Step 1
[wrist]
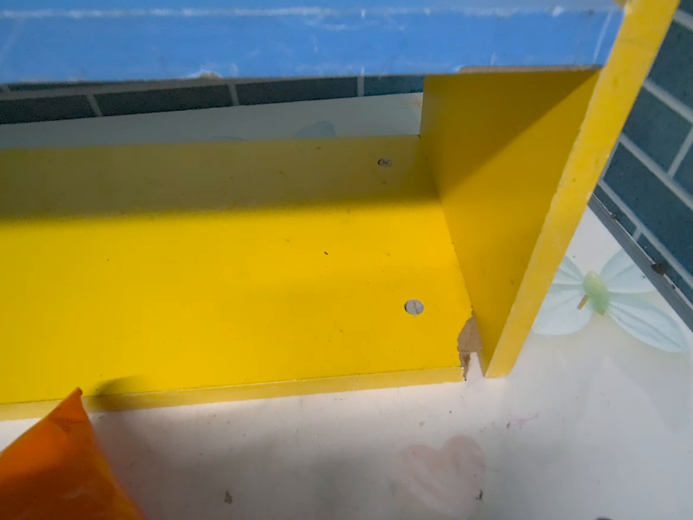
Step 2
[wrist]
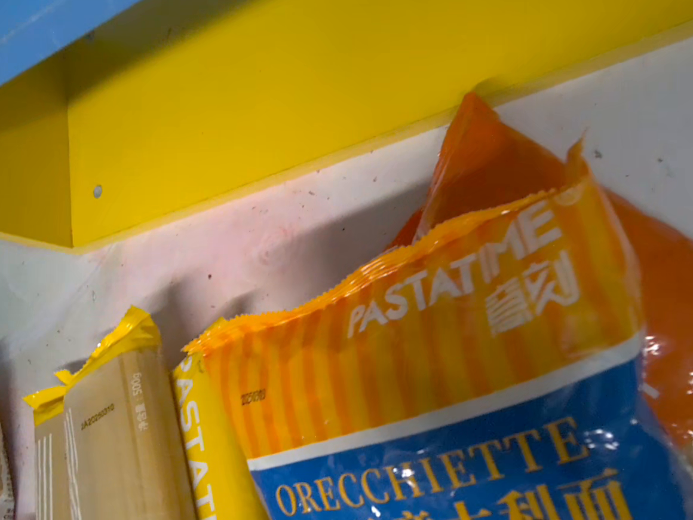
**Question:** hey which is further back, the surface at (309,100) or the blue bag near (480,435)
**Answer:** the surface at (309,100)

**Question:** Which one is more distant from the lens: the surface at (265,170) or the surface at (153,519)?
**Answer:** the surface at (265,170)

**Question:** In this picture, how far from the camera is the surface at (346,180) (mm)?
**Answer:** 260 millimeters

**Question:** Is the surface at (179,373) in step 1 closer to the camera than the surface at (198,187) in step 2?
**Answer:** yes

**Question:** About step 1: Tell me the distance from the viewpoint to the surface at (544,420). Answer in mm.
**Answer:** 171 millimeters

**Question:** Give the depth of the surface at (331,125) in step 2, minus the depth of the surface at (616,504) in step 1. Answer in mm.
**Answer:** 115 millimeters

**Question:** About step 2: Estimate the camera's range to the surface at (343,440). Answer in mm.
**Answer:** 142 millimeters

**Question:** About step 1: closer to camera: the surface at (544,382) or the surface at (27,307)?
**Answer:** the surface at (544,382)

